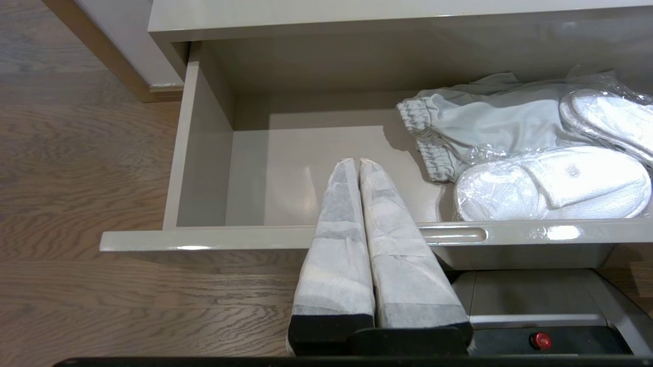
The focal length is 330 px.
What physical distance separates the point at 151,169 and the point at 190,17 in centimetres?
74.2

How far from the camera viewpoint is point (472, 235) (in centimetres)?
29.2

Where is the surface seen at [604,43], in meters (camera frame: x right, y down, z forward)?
(0.387, -0.202, 0.459)

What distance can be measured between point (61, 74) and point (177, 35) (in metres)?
1.113

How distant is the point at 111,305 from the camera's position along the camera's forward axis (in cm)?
88.9

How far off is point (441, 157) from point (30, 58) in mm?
1498

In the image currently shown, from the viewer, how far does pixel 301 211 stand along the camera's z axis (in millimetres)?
522

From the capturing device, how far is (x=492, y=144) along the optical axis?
0.506m

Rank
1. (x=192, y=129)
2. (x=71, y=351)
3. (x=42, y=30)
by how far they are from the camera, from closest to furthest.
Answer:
1. (x=192, y=129)
2. (x=71, y=351)
3. (x=42, y=30)

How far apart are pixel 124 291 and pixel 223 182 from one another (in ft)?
2.026

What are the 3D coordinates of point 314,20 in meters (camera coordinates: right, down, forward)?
(-0.015, -0.190, 0.374)

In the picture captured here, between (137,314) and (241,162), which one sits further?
(137,314)

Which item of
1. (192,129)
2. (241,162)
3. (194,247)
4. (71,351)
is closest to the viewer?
(194,247)

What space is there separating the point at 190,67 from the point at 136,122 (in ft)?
2.544

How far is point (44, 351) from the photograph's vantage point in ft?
2.876

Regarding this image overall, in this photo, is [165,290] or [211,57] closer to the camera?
[211,57]

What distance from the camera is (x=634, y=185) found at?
45.9 cm

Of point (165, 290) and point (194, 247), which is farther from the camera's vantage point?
point (165, 290)

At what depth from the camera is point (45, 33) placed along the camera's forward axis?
4.067 ft

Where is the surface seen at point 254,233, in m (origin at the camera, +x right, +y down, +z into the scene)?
(-0.067, 0.042, 0.304)

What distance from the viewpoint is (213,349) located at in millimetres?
821

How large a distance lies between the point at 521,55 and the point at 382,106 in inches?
8.56

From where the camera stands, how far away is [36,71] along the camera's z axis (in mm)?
1182
